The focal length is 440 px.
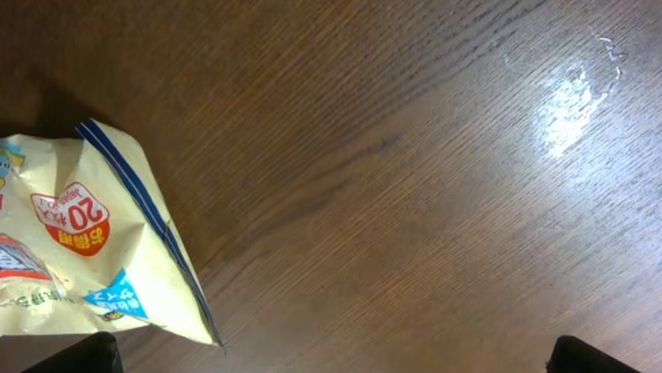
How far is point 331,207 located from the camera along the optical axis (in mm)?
249

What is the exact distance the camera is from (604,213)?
10.56 inches

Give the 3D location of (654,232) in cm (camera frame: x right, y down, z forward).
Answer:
(20.7, 2.9, 27.8)

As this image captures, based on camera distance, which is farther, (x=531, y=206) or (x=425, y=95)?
(x=531, y=206)

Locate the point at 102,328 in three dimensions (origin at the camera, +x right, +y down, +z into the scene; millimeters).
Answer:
(-123, 77, 236)

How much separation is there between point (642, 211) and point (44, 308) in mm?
354

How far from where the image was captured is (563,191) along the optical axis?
25.9 cm

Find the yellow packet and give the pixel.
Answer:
(11, 259)

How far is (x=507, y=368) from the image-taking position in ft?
1.044

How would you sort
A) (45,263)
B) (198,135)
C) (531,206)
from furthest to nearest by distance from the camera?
(531,206) → (198,135) → (45,263)

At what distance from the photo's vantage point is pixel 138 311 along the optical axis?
205 mm

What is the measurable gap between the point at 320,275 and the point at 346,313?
3.5 cm

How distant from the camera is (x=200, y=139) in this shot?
0.225m

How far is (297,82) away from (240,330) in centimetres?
16.1

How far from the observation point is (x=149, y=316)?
0.686 feet

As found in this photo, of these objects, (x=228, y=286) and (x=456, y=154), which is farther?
(x=228, y=286)

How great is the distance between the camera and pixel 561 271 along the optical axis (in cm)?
28.4
